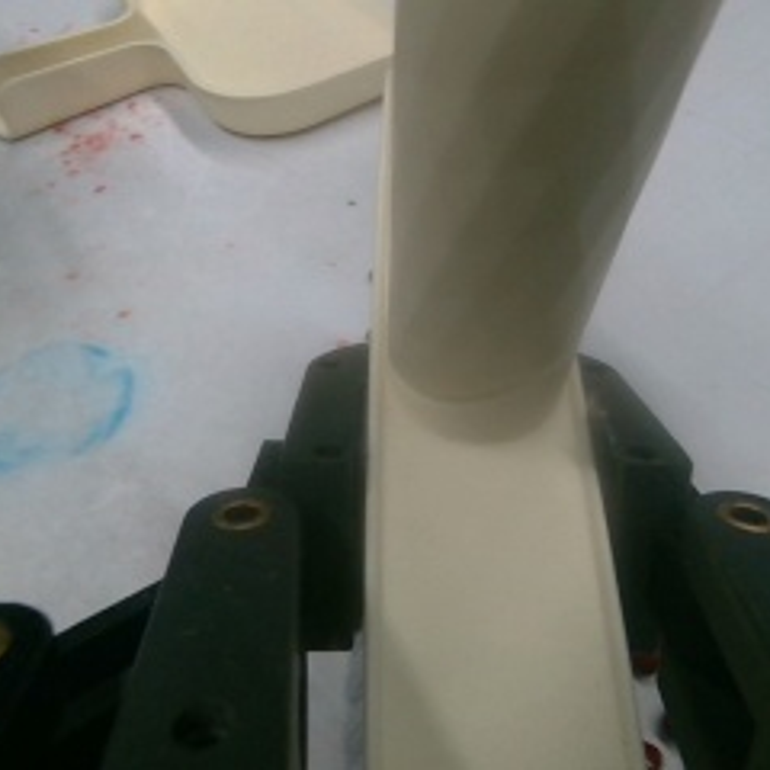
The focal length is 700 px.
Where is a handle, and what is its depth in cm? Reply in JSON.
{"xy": [24, 88], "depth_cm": 27.2}
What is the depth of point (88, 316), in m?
0.221
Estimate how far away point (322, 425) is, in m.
0.087
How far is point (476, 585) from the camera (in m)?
0.076
